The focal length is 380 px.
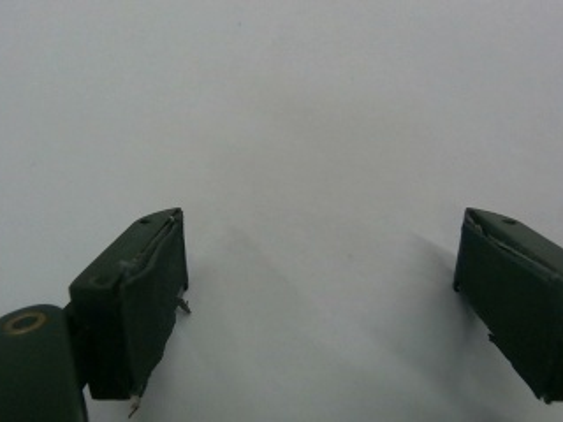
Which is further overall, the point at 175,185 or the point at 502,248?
the point at 175,185

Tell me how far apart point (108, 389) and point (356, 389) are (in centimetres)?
5.7

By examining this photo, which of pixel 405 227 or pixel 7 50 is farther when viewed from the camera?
pixel 7 50

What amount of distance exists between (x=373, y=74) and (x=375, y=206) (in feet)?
0.19

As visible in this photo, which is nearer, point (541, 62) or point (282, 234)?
point (282, 234)

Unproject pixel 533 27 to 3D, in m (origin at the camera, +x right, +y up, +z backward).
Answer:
(0.109, 0.079, -0.161)

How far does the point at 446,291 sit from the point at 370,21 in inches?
4.65

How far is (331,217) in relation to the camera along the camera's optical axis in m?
0.12

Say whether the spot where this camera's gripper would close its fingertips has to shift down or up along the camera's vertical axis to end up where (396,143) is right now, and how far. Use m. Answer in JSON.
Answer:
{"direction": "up", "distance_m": 0.030}

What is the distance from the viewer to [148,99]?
5.55 inches

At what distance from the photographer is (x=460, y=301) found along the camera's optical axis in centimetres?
10.4

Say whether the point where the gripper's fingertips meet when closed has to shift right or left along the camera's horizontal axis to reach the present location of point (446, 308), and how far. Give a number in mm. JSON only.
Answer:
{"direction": "right", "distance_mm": 33}

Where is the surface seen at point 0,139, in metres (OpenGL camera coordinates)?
(-0.096, 0.024, -0.132)

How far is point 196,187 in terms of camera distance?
4.80 inches

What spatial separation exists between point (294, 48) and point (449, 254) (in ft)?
0.33

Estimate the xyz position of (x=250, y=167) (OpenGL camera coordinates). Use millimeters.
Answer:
(-10, 14, -125)

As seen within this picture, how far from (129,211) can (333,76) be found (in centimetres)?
8.9

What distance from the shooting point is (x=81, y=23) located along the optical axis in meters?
0.16

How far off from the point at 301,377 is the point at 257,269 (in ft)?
0.10

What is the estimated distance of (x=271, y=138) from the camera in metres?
0.13

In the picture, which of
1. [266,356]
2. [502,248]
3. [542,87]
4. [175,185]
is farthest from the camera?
[542,87]

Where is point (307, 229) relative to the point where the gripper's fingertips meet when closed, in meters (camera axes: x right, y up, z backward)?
(-0.004, 0.001, -0.002)

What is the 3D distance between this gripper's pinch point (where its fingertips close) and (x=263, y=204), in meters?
0.02

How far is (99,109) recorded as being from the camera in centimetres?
13.8

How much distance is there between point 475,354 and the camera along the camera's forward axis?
9.7 centimetres

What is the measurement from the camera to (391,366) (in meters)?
0.10

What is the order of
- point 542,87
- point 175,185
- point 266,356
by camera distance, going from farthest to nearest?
point 542,87 → point 175,185 → point 266,356
